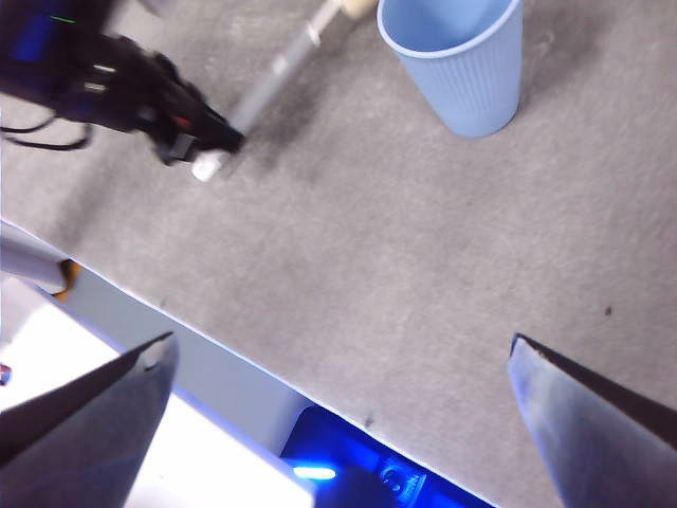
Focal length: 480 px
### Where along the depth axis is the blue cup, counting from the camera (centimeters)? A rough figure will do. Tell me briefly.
It's roughly 28 cm from the lens.

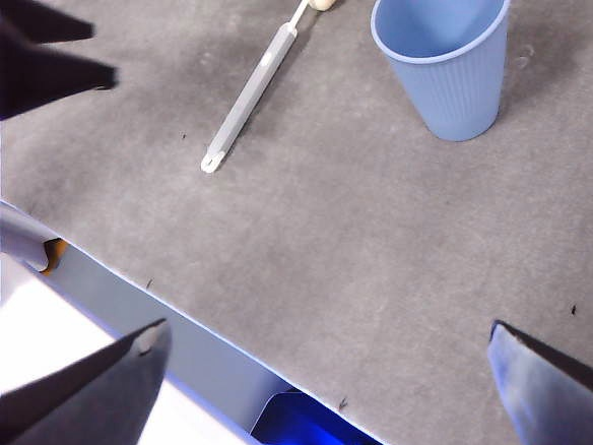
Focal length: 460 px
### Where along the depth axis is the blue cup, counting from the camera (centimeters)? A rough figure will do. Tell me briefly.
It's roughly 28 cm from the lens.

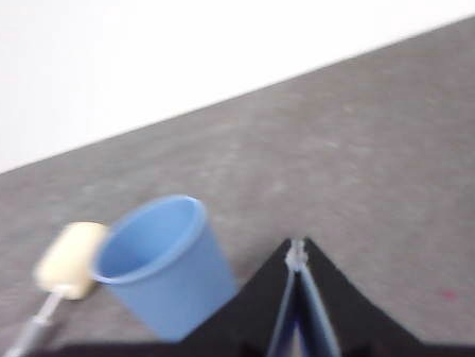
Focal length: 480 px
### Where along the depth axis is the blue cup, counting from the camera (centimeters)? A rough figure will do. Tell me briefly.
It's roughly 30 cm from the lens.

